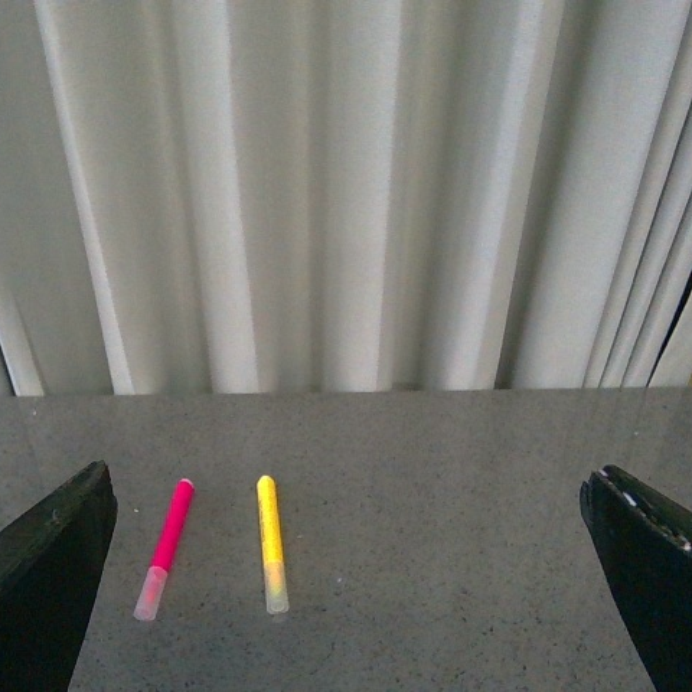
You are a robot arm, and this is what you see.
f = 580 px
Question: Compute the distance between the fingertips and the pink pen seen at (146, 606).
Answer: 14.2 inches from the fingertips.

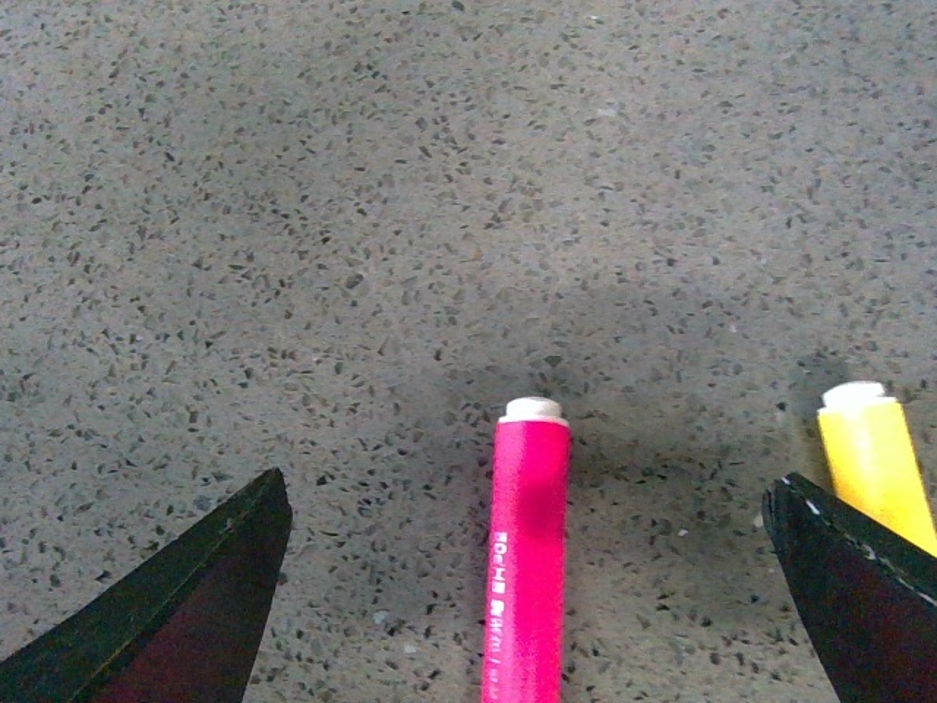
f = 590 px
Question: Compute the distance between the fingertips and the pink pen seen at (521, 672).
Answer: 1.5 inches from the fingertips.

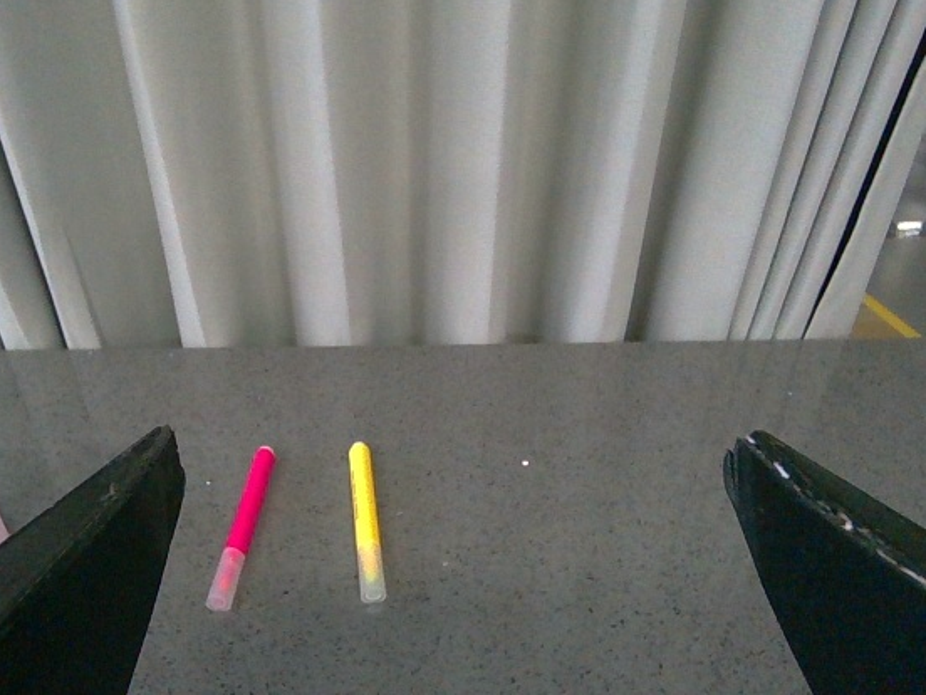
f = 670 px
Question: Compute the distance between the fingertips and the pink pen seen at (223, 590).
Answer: 14.2 inches from the fingertips.

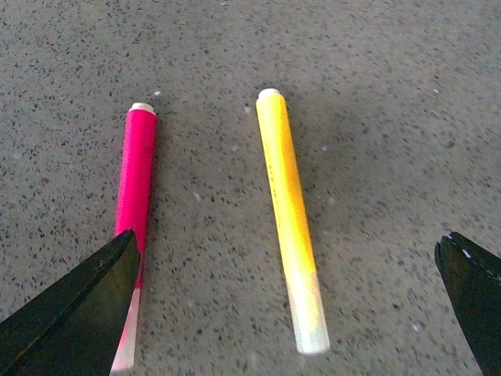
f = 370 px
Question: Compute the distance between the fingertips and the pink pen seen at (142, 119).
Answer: 4.8 inches from the fingertips.

